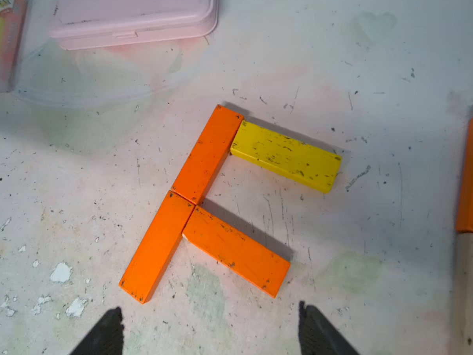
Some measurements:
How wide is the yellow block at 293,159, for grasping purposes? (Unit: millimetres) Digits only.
32
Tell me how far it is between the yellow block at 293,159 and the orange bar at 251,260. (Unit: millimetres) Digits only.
87
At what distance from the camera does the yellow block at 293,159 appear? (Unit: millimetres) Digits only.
228
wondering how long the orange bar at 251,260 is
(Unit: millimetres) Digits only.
88
